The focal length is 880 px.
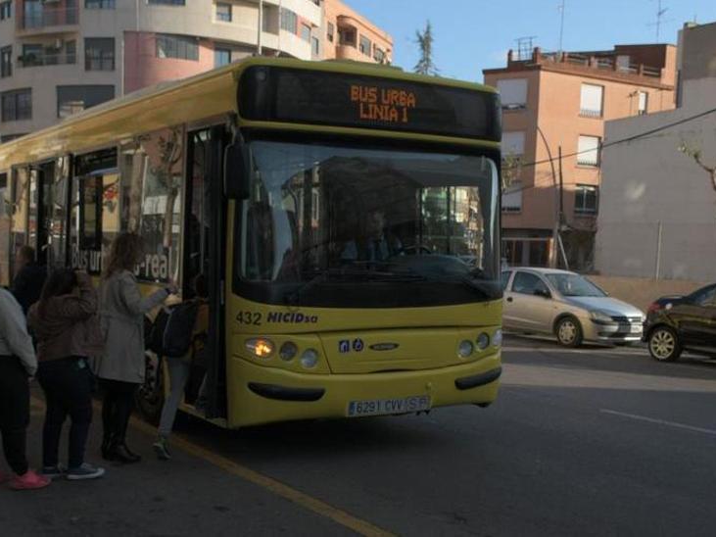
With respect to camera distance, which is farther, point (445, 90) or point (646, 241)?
point (646, 241)

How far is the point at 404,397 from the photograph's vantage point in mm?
6671

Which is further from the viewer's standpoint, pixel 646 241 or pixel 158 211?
pixel 646 241

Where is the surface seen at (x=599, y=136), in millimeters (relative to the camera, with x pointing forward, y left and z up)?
(51683, -14075, 7677)

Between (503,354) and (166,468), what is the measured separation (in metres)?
9.40

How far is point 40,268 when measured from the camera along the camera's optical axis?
339 inches

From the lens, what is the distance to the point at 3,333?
5.29 m

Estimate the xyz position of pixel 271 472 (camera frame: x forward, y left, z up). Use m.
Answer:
(6.43, 0.63, -1.50)

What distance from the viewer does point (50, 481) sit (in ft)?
19.6

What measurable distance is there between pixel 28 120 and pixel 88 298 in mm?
52021

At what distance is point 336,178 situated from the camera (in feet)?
21.3

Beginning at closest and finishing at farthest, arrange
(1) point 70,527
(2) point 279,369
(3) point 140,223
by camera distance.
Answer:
(1) point 70,527, (2) point 279,369, (3) point 140,223

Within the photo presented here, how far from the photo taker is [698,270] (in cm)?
2831

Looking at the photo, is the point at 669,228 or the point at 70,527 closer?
the point at 70,527

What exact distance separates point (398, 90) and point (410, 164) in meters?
0.58

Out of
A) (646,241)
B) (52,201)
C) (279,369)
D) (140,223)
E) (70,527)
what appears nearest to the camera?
(70,527)

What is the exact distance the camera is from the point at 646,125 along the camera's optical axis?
33189 mm

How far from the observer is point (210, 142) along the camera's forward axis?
6.58m

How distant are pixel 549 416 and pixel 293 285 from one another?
384 centimetres

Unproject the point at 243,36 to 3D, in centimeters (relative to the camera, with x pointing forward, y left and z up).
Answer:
(5383, 706, 1425)

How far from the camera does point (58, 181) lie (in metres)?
9.64

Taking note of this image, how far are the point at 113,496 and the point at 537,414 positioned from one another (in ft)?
15.8

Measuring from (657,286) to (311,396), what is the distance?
57.9 feet
